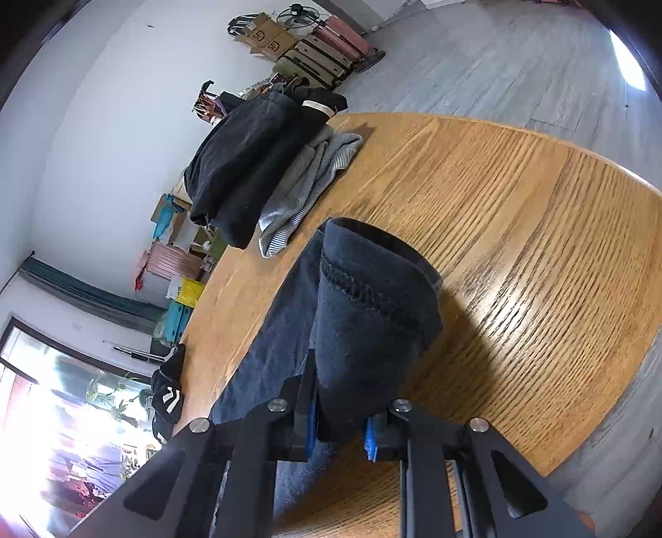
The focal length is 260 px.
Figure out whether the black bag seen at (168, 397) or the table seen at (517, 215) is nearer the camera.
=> The table
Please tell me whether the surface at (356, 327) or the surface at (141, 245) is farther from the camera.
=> The surface at (141, 245)
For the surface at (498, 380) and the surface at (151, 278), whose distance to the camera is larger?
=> The surface at (151, 278)
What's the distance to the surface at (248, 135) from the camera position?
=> 306 mm
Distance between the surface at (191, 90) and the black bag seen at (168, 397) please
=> 2655 mm
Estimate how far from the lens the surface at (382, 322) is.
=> 85 mm
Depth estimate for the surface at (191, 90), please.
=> 1638 mm
